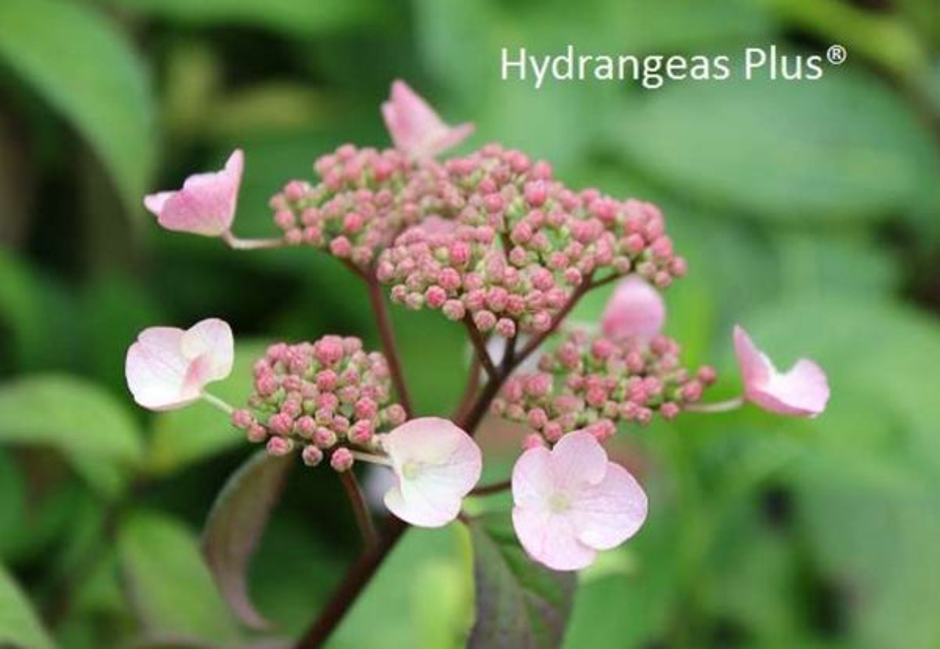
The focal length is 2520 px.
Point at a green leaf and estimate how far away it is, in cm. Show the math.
Pixel: (243, 529)
Edge pixels: (229, 605), (259, 452)
Size in pixels = √((259 - 229)² + (605 - 452)²) = 156 px
True size ≈ 3.0 cm
Distance from the camera = focal length · true size / size in pixels = 2520 · 3.0 / 156 = 48.5 cm
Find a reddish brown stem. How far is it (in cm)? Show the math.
Pixel: (400, 525)
Edge pixels: (306, 648), (588, 281)
Size in pixels = √((588 - 306)² + (648 - 281)²) = 463 px
True size ≈ 8.6 cm
Distance from the camera = focal length · true size / size in pixels = 2520 · 8.6 / 463 = 46.8 cm
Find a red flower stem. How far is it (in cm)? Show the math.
Pixel: (387, 340)
Edge pixels: (370, 275), (409, 416)
Size in pixels = √((409 - 370)² + (416 - 275)²) = 146 px
True size ≈ 2.7 cm
Distance from the camera = focal length · true size / size in pixels = 2520 · 2.7 / 146 = 46.6 cm
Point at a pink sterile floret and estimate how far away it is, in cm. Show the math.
Pixel: (574, 502)
Edge pixels: (513, 486), (644, 519)
Size in pixels = √((644 - 513)² + (519 - 486)²) = 135 px
True size ≈ 2.3 cm
Distance from the camera = focal length · true size / size in pixels = 2520 · 2.3 / 135 = 42.9 cm
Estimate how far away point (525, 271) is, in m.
0.449
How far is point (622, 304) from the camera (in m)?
0.500
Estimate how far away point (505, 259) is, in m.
0.453
